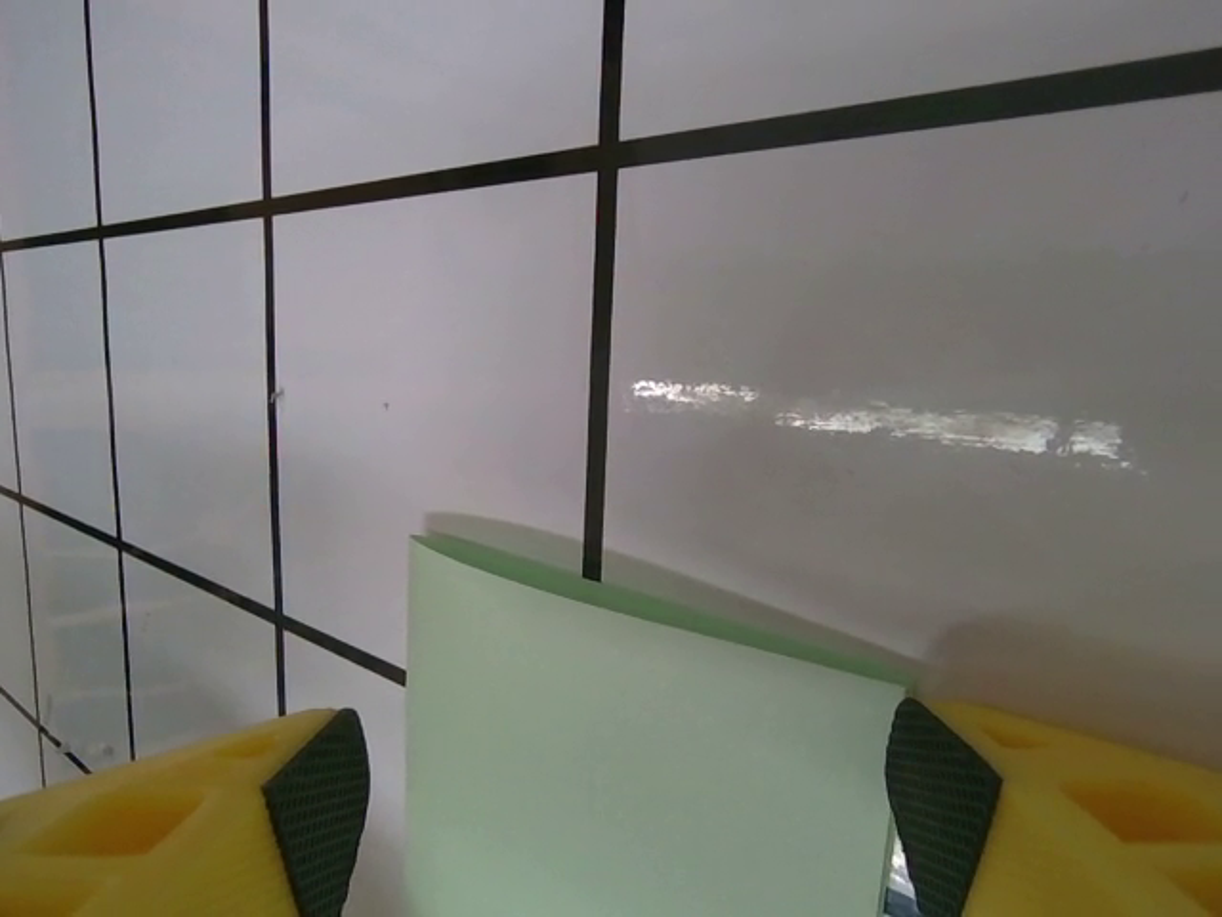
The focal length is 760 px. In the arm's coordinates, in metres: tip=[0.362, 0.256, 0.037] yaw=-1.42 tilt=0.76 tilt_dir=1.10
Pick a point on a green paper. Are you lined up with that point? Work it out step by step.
Green paper: pixel (625, 755)
Where the gripper would land if lowered vertically: (723, 690)
Gap right in the image ≈ -0.020 m
Gap up in the image ≈ -0.015 m
Image right, in the arm's axes = (cos(yaw), sin(yaw)) = (cos(-1.42), sin(-1.42)) = (0.150, -0.989)
Image up, in the arm's axes = (-sin(yaw), cos(yaw)) = (0.989, 0.150)
Move = gap right · image right + gap up · image up = -0.020 · (0.150, -0.989) + (-0.015) · (0.989, 0.150) = (-0.018, 0.018) m
New position = tip + move = (0.362, 0.256) + (-0.018, 0.018) = (0.344, 0.274) m
Length of the move = √((-0.018)² + 0.018²) = 0.025 m
Lined up (within 0.02 m)? 0.025 ≥ 0.02, so no
